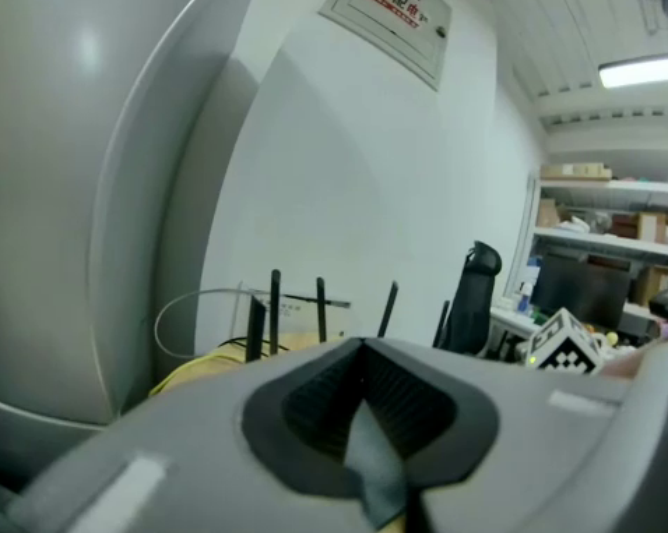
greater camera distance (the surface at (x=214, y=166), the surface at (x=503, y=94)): the surface at (x=503, y=94)
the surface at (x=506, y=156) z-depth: 109.8 centimetres
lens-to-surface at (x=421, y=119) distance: 53.2 centimetres
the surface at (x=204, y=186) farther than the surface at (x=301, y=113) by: 12.9 centimetres
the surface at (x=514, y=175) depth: 118.4 centimetres
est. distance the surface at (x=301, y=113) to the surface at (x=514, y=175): 168.7 centimetres
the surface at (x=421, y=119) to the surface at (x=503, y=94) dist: 134.7 centimetres
